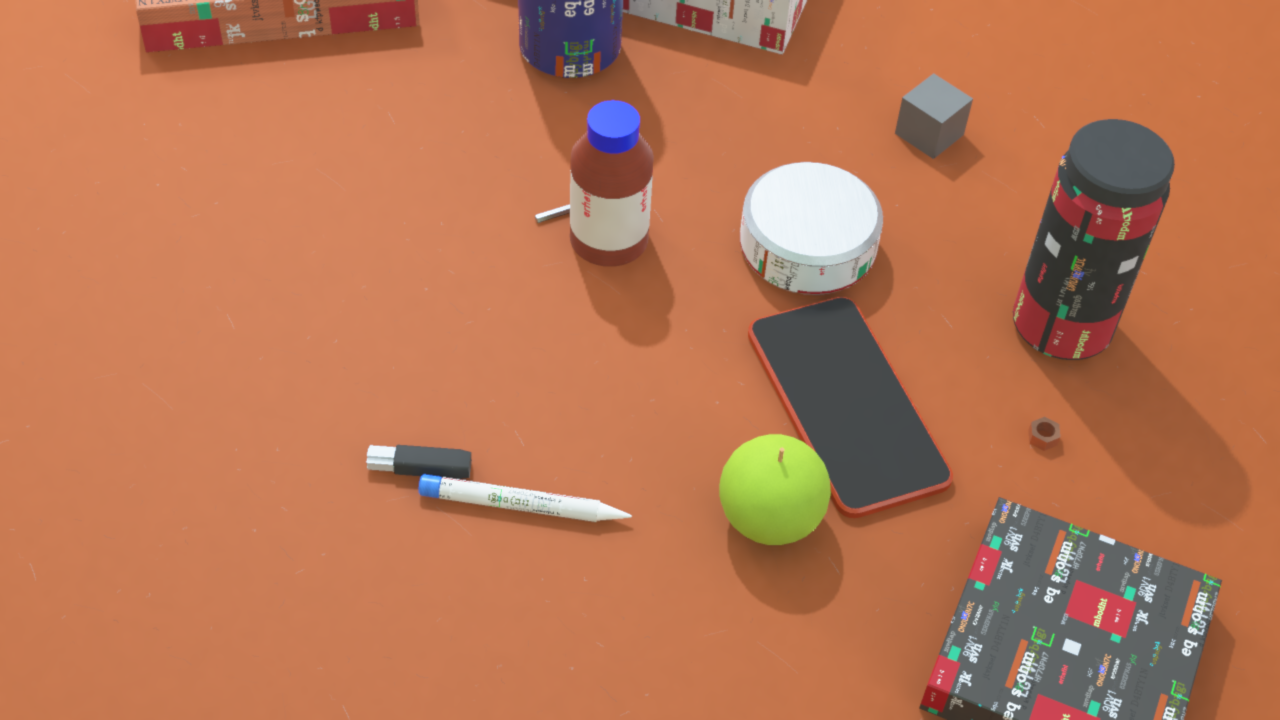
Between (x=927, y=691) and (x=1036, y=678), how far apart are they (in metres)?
0.06

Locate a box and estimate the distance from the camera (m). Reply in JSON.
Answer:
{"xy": [1070, 628], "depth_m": 0.924}

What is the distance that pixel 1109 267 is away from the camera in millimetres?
994

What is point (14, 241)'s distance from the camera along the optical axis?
42.99 inches

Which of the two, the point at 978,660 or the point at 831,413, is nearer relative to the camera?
the point at 978,660

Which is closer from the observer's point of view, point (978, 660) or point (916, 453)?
point (978, 660)

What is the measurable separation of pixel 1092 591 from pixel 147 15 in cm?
69.8

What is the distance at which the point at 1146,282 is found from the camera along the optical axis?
3.635 feet

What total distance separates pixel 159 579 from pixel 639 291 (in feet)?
1.08

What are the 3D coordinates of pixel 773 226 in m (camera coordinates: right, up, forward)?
(0.080, 0.080, 1.077)

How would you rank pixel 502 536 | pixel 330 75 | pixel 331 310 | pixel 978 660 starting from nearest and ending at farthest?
pixel 978 660 < pixel 502 536 < pixel 331 310 < pixel 330 75

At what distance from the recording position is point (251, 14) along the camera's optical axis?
118.9 cm

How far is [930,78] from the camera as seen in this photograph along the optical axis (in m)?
1.17

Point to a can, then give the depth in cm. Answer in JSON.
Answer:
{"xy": [810, 228], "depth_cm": 107.7}

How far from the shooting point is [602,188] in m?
1.04

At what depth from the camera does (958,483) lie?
1010mm

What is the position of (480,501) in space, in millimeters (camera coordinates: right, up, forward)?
(-87, -77, 981)

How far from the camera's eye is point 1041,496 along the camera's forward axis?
1006 millimetres

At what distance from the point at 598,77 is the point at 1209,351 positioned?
1.414 feet
